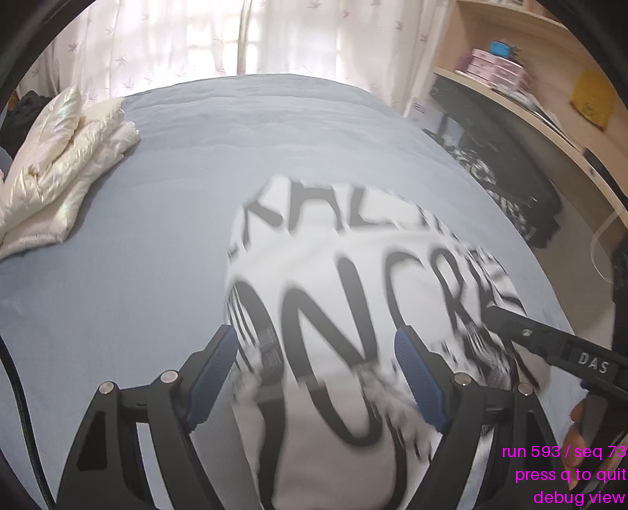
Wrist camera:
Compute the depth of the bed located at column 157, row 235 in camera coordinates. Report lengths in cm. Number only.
25.1
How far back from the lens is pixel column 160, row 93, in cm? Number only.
66.7
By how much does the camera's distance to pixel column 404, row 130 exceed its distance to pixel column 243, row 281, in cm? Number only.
42.5
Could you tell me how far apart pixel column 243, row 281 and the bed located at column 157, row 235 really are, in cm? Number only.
15.5
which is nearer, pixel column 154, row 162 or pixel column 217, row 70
pixel column 154, row 162
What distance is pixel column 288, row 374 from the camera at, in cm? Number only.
14.9
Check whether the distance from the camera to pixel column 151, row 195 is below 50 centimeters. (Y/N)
Y.
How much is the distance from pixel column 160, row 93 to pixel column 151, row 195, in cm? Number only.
81.3
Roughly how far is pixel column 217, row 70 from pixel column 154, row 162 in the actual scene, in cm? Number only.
87.0
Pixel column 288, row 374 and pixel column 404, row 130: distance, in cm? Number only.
72.9
